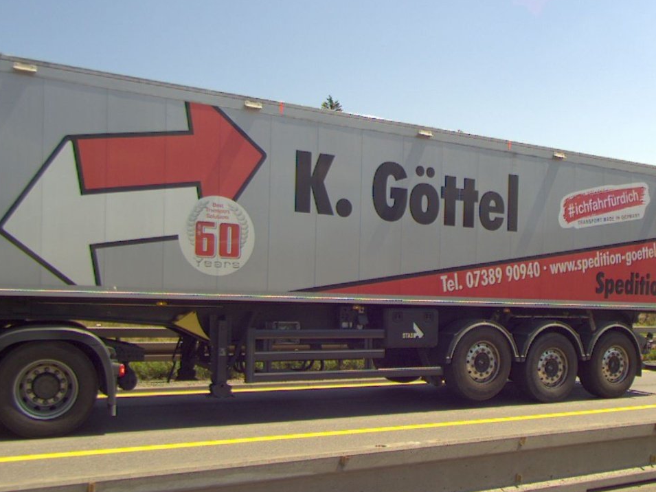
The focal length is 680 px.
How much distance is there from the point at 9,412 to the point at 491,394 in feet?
21.1

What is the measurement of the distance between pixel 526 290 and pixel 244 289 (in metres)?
4.25

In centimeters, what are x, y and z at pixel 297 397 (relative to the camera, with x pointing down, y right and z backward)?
(207, -43, -955)

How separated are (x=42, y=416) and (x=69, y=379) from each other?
510 mm

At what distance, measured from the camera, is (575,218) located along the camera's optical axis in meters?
10.1

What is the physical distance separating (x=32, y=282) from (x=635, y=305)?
29.5 ft

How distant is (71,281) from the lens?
7236 mm

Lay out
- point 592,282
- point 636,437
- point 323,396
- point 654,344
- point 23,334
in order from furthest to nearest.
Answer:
point 654,344
point 592,282
point 323,396
point 23,334
point 636,437

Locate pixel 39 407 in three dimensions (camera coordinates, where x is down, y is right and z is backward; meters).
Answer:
(1.94, -3.56, -8.62)

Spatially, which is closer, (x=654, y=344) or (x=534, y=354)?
(x=534, y=354)

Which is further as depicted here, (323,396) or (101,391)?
(323,396)

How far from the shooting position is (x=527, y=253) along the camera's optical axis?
9.66m

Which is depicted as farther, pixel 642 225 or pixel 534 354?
pixel 642 225

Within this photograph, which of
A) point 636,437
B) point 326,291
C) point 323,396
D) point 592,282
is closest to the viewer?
point 636,437

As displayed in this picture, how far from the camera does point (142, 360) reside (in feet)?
25.4

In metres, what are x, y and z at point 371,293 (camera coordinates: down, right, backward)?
(0.59, 0.58, -8.71)

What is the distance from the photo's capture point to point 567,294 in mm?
9973

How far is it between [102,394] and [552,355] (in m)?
6.28

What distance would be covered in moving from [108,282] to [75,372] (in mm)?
1005

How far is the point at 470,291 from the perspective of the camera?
9354 millimetres

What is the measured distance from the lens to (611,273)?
10.4 metres

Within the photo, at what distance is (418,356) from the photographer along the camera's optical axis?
11.2 metres

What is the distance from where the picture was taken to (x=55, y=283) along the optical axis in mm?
7183
